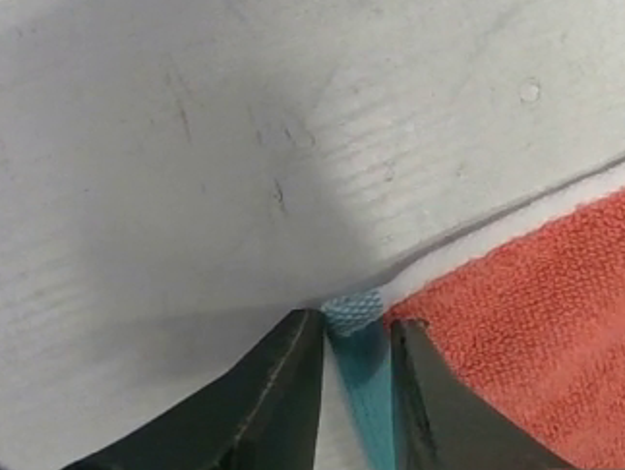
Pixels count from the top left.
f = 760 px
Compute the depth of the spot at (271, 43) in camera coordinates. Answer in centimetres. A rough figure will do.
Estimated at 13 centimetres.
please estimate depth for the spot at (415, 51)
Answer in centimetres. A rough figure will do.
Looks like 13 centimetres.
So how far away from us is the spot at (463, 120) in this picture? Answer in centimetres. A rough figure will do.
About 14 centimetres from the camera.
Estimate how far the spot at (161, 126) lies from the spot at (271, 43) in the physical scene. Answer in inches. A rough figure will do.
Somewhere around 1 inch.
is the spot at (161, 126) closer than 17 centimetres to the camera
yes
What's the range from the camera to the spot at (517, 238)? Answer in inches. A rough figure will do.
Around 6 inches.
